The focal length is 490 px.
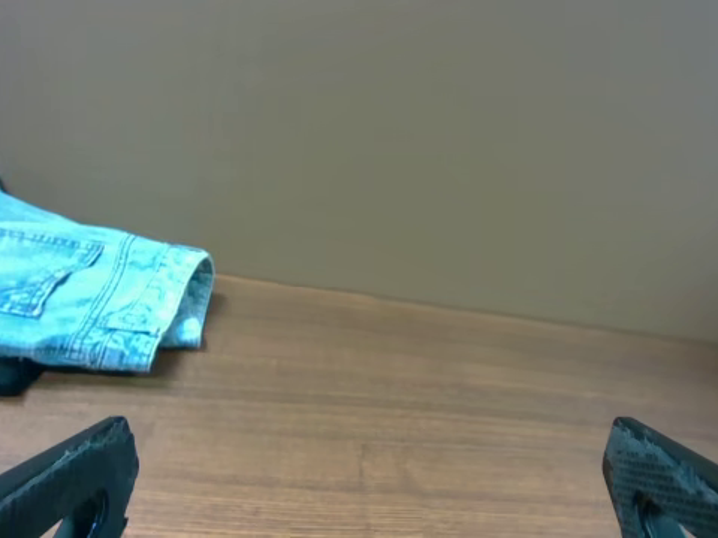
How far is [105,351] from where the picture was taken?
39.3 cm

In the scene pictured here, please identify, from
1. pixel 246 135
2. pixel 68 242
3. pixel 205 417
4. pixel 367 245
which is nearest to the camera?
pixel 205 417

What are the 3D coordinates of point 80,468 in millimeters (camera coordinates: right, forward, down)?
(-45, 79, 32)

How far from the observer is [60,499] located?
0.075m

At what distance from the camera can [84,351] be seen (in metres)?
0.388

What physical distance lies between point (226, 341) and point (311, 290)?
168 millimetres

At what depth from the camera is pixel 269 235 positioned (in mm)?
604

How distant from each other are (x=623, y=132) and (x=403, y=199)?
27.1 cm

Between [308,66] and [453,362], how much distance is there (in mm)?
358

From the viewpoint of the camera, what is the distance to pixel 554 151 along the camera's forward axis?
568 mm

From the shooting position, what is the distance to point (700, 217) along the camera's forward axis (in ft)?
2.040

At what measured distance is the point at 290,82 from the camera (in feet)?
1.709

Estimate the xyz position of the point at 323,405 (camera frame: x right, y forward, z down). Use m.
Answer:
(-0.031, 0.432, 0.122)

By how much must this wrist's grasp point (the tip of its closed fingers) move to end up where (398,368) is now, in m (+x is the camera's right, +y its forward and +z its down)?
(0.040, 0.416, 0.071)

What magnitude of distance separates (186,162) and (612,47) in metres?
0.486

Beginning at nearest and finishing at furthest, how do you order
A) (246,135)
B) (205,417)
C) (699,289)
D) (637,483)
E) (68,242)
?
(637,483) → (205,417) → (68,242) → (246,135) → (699,289)

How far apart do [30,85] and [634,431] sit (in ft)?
2.033

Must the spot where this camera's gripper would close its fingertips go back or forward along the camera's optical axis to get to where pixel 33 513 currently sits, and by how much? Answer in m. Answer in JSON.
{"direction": "back", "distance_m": 0.026}

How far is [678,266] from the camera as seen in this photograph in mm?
657

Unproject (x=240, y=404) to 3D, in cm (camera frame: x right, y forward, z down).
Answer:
(-10.0, 41.4, 11.5)

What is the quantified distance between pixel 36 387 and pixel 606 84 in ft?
2.055

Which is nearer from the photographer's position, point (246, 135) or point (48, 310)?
point (48, 310)

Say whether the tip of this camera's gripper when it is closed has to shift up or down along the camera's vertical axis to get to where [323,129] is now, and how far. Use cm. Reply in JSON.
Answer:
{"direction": "up", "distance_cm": 19.0}

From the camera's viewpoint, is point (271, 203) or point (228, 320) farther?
point (271, 203)

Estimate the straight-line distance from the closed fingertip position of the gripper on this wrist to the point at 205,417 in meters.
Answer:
0.332

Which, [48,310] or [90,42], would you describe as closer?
[48,310]

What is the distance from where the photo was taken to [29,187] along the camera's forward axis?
56.2cm
